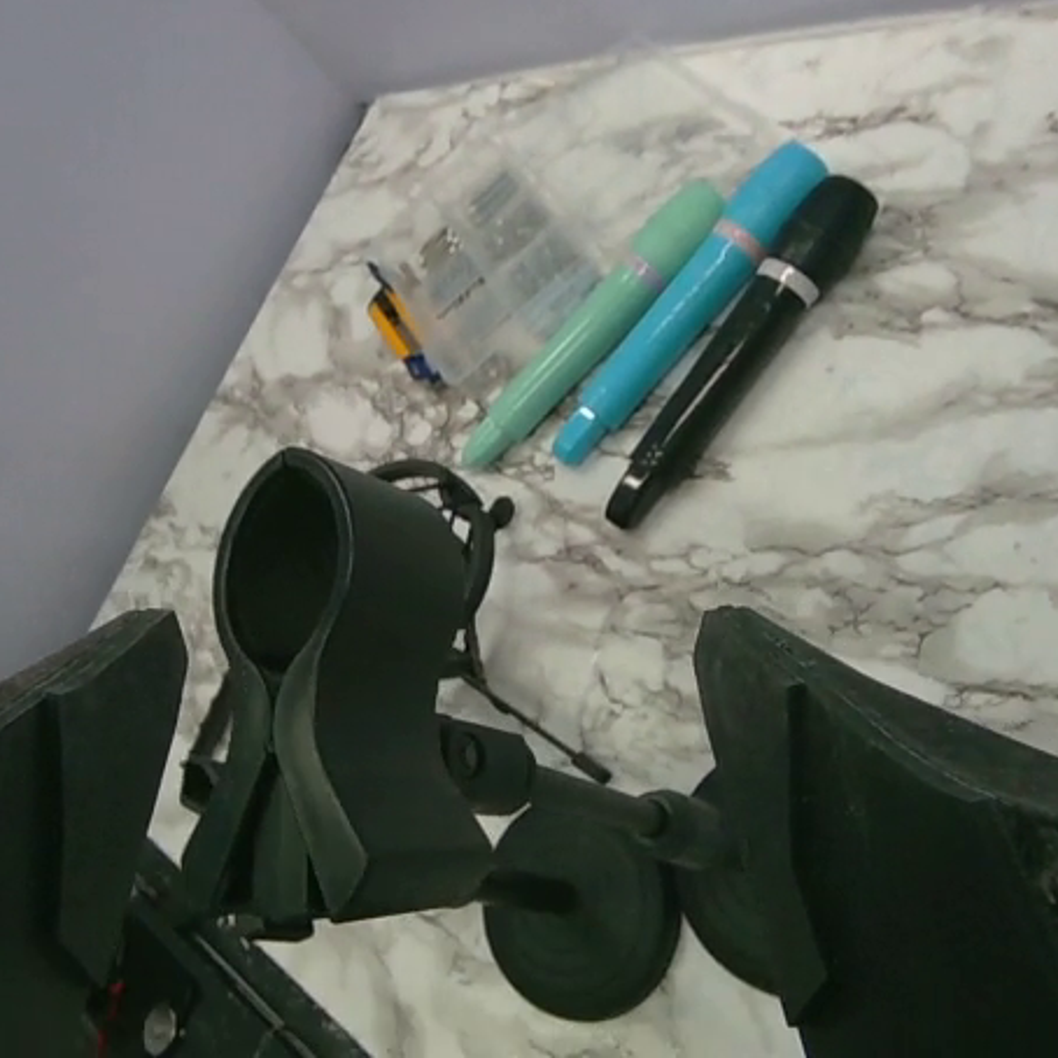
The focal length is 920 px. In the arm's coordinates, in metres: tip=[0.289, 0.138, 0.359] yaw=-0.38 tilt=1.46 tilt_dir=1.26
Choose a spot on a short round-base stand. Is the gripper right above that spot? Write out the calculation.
Short round-base stand: pixel (588, 954)
Going straight down, the gripper lands at: (904, 904)
Offset right in the picture: about -0.148 m
Offset up in the picture: about -0.009 m
Picture right, in the arm's axes = (cos(yaw), sin(yaw)) = (cos(-0.38), sin(-0.38)) = (0.929, -0.371)
Picture up, in the arm's axes = (-sin(yaw), cos(yaw)) = (0.371, 0.929)
Move = offset right * picture right + offset up * picture up = -0.148 * (0.929, -0.371) + (-0.009) * (0.371, 0.929) = (-0.141, 0.047) m
Target = tip + move = (0.289, 0.138) + (-0.141, 0.047) = (0.148, 0.185) m
Distance to move = sqrt((-0.141)^2 + 0.047^2) = 0.149 m
Lined up (within 0.02 m)? 0.149 >= 0.02, so no
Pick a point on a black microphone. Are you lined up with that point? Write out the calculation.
Black microphone: pixel (826, 231)
Going straight down, the gripper lands at: (904, 904)
Offset right in the picture: about 0.056 m (measured parallel to the ground, though from here the point appears left of the landing spot)
Offset up in the picture: about 0.336 m
Picture right, in the arm's axes = (cos(yaw), sin(yaw)) = (cos(-0.38), sin(-0.38)) = (0.929, -0.371)
Picture up, in the arm's axes = (-sin(yaw), cos(yaw)) = (0.371, 0.929)
Move = offset right * picture right + offset up * picture up = 0.056 * (0.929, -0.371) + 0.336 * (0.371, 0.929) = (0.177, 0.291) m
Target = tip + move = (0.289, 0.138) + (0.177, 0.291) = (0.466, 0.429) m
Distance to move = sqrt(0.177^2 + 0.291^2) = 0.341 m
Lined up (within 0.02 m)? 0.341 >= 0.02, so no
